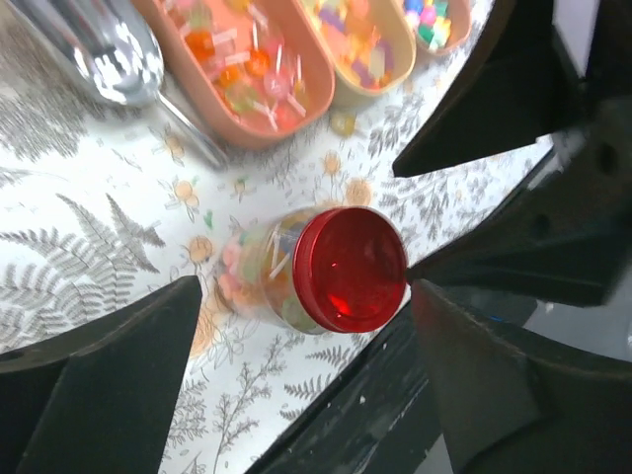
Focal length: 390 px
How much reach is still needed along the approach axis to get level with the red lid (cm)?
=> ~3.2 cm
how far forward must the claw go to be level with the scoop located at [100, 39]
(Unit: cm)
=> ~16.2 cm
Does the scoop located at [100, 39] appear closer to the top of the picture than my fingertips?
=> Yes
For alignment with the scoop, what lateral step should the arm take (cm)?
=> 12.7 cm to the left
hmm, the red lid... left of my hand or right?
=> Right
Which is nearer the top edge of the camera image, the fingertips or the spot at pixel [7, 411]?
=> The fingertips
